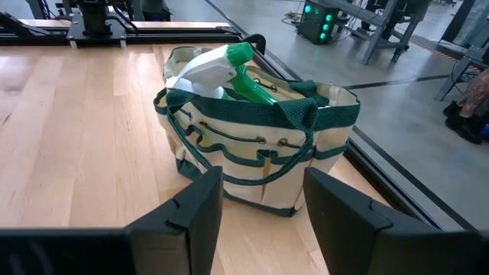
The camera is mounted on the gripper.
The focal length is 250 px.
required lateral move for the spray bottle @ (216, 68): left
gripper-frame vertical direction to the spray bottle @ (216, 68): up
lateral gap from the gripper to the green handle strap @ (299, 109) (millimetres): right 34
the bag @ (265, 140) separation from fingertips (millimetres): 115
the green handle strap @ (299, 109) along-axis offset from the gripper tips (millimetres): 101
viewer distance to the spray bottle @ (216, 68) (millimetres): 212
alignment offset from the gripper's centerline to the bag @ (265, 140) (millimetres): right 8, down 25
